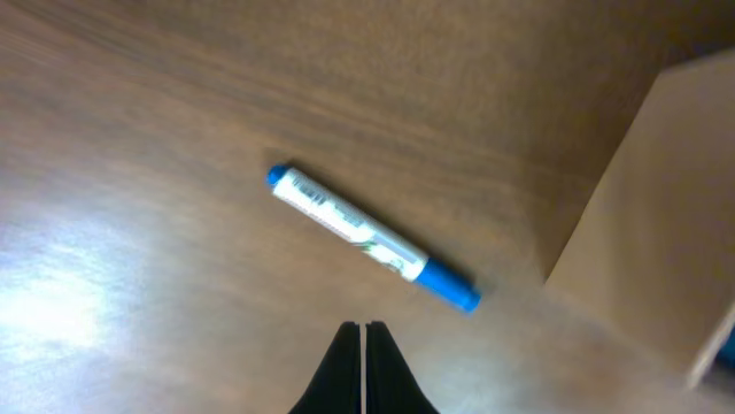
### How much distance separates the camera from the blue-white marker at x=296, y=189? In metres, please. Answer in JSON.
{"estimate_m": 0.204}

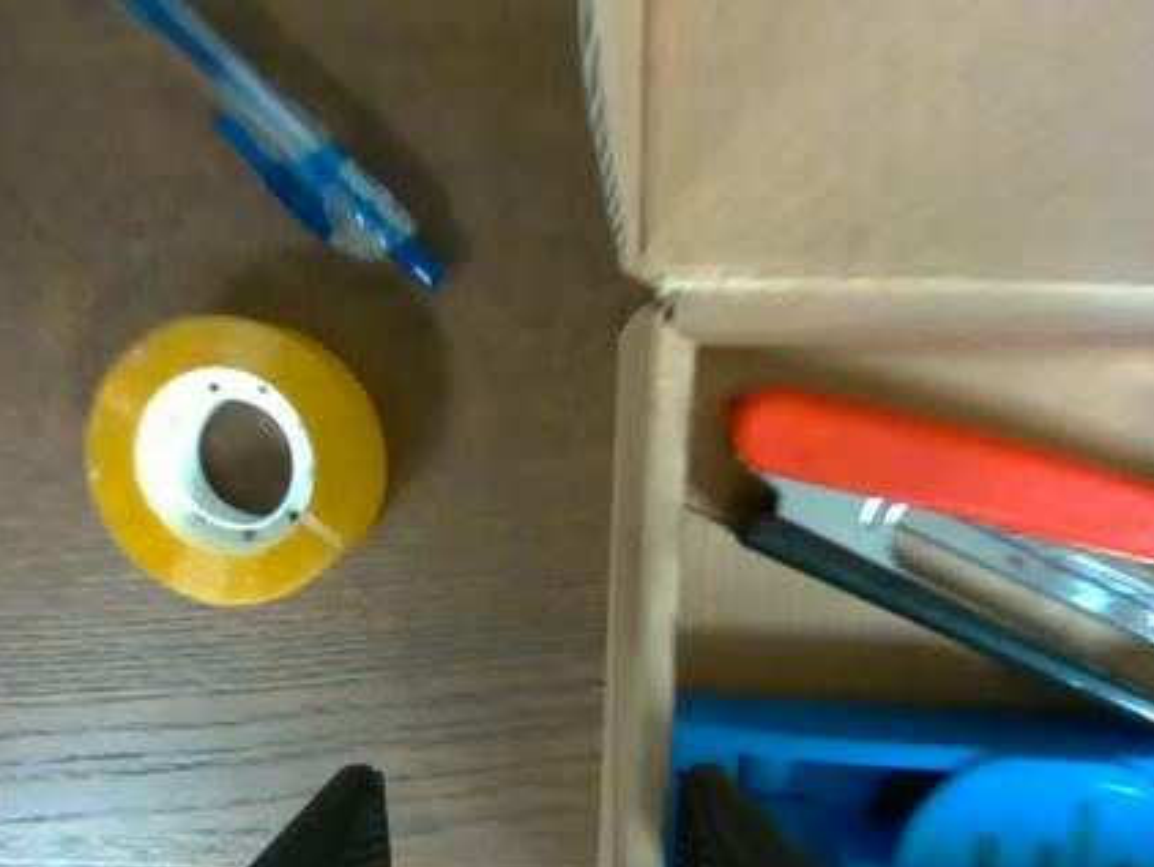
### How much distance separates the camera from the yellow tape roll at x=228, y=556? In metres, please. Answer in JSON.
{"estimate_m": 0.171}

